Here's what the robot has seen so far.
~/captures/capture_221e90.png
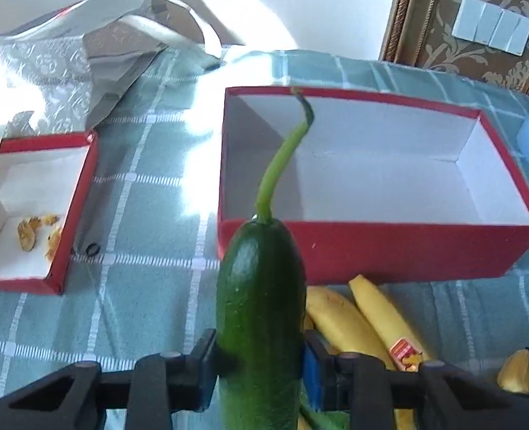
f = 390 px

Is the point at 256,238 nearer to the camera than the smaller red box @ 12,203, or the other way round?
the point at 256,238

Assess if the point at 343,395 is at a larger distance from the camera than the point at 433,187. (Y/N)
N

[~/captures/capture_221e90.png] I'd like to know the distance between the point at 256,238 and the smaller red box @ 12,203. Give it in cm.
around 38.6 centimetres

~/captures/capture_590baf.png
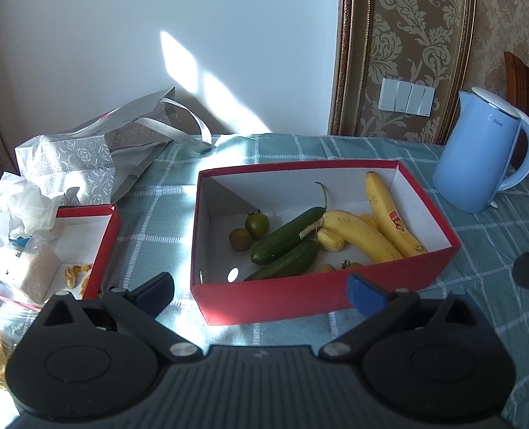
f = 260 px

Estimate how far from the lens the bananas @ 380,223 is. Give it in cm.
around 35.7 centimetres

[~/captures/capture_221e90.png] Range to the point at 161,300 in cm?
around 33.8 centimetres

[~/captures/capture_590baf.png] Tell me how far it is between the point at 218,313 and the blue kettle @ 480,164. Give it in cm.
around 50.2 centimetres

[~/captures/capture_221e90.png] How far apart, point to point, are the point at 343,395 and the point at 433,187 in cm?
around 40.1 centimetres

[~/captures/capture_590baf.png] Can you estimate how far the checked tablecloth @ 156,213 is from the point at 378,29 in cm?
around 62.8 centimetres

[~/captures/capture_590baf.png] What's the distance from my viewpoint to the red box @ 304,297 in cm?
around 25.4 centimetres

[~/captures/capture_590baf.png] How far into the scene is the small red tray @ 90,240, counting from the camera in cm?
around 36.0 centimetres

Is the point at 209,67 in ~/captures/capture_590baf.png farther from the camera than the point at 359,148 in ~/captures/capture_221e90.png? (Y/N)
Y

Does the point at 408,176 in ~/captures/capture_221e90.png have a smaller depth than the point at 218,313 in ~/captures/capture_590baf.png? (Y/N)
N

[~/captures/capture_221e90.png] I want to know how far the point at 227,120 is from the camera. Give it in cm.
around 41.4 centimetres

